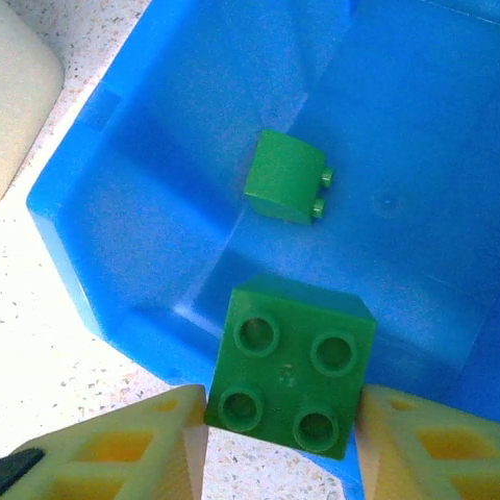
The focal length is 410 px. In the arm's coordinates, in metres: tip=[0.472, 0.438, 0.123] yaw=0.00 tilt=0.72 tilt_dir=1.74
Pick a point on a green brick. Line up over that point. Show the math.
Green brick: pixel (293, 371)
Going straight down, the gripper lands at: (281, 405)
Error right in the picture ≈ 0.004 m
Error up in the picture ≈ 0.008 m
Picture right, in the arm's axes = (cos(yaw), sin(yaw)) = (cos(0.00), sin(0.00)) = (1.000, 0.000)
Picture up, in the arm's axes = (-sin(yaw), cos(yaw)) = (0.000, 1.000)
Move = error right × picture right + error up × picture up = 0.004 × (1.000, 0.000) + 0.008 × (0.000, 1.000) = (0.004, 0.008) m
New position = tip + move = (0.472, 0.438) + (0.004, 0.008) = (0.476, 0.446) m
Length of the move = √(0.004² + 0.008²) = 0.009 m
Lined up already (within 0.02 m)? 0.009 < 0.02, so yes
